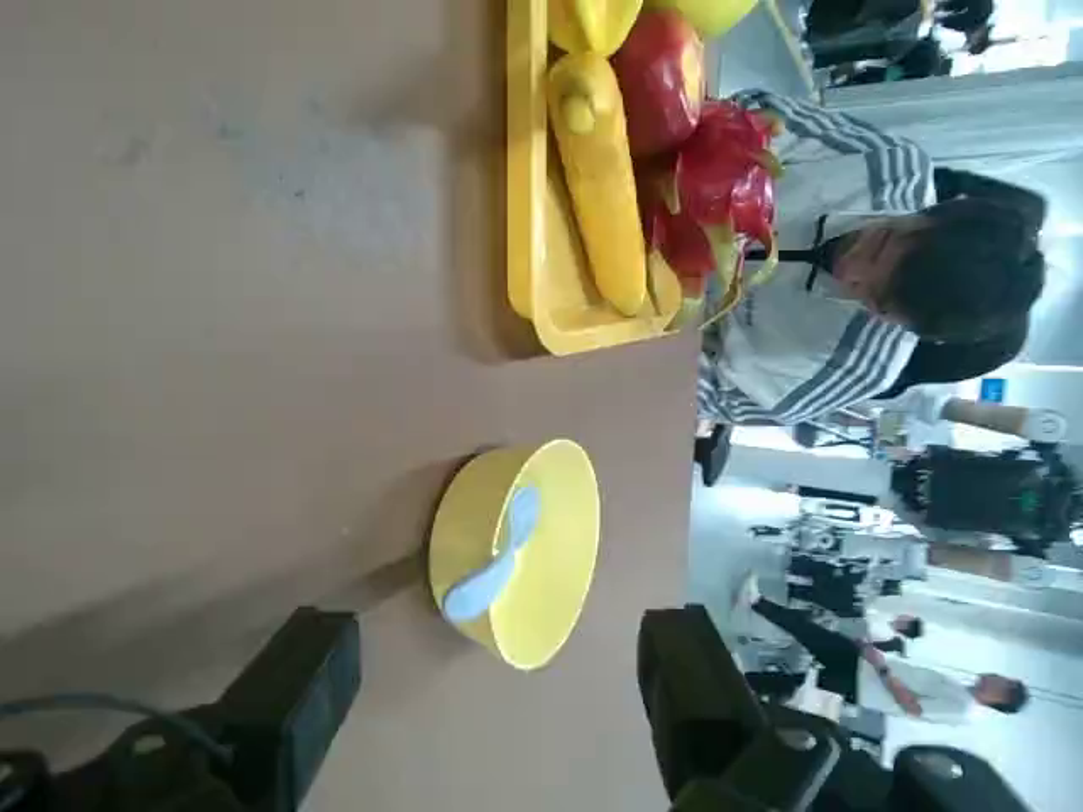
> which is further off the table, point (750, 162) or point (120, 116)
Point (750, 162).
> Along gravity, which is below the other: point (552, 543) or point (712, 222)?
Point (552, 543).
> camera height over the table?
Approximately 203 millimeters.
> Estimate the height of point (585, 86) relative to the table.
Approximately 63 millimeters.
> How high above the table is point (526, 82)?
Approximately 26 millimeters.
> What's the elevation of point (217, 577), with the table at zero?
Approximately 0 millimeters.
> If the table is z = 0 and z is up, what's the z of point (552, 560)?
Approximately 27 millimeters.
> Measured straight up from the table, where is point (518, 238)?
Approximately 16 millimeters.
